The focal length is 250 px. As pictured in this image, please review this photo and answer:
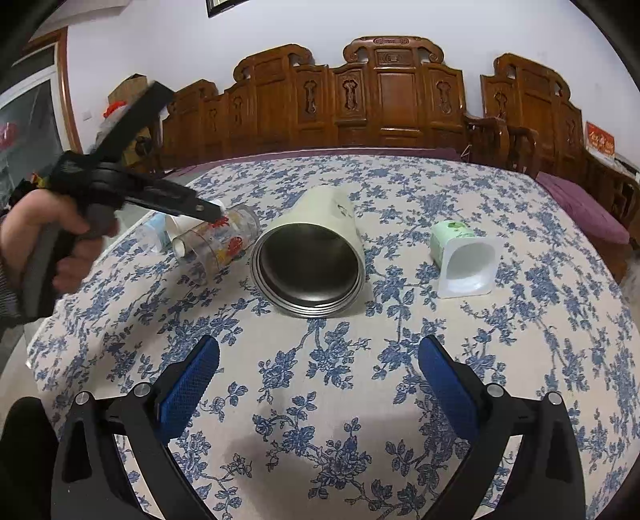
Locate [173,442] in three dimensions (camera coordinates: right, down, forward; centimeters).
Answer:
(-11.3, 13.4, 13.0)

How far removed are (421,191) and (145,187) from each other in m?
0.412

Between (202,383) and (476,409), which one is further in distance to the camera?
(202,383)

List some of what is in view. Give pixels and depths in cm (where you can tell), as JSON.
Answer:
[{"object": "green yogurt cup", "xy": [464, 256], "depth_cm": 18.9}, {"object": "glass", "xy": [220, 242]}, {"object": "cream steel-lined mug", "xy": [312, 260], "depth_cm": 22.7}]

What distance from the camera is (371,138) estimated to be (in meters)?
1.113

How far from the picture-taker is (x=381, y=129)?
3.524 ft

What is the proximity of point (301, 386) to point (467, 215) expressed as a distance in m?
0.329

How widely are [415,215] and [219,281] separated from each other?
275mm

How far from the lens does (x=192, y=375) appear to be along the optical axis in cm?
8.3

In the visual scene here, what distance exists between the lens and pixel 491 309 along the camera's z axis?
0.623 feet

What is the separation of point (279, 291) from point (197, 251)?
0.105 metres

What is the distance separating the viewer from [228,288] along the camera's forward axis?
0.262m

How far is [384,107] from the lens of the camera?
101.6cm

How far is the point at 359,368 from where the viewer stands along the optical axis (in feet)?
0.568

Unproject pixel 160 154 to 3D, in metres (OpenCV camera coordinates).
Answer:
(-1.315, -0.959, 1.576)

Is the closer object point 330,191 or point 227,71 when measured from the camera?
point 330,191

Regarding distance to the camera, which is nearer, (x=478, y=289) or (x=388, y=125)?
(x=478, y=289)

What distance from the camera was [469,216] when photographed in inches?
12.47
